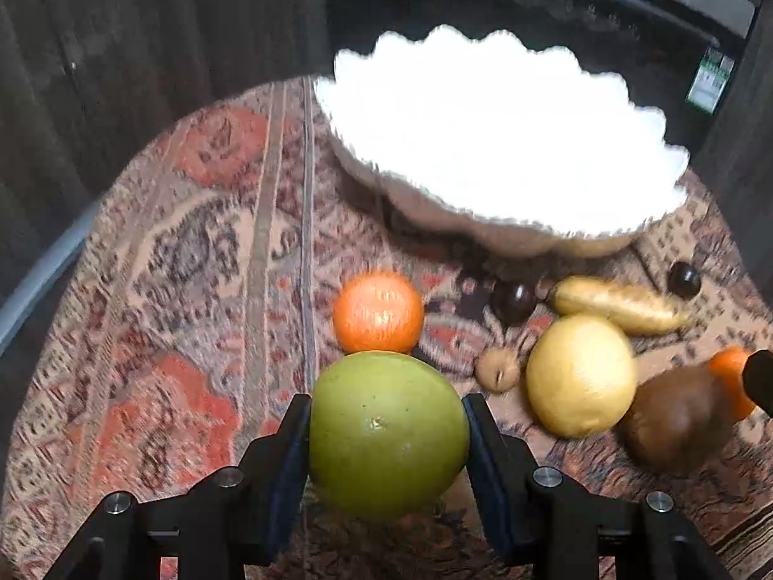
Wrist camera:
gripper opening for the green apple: 4 cm
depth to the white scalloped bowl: 31 cm
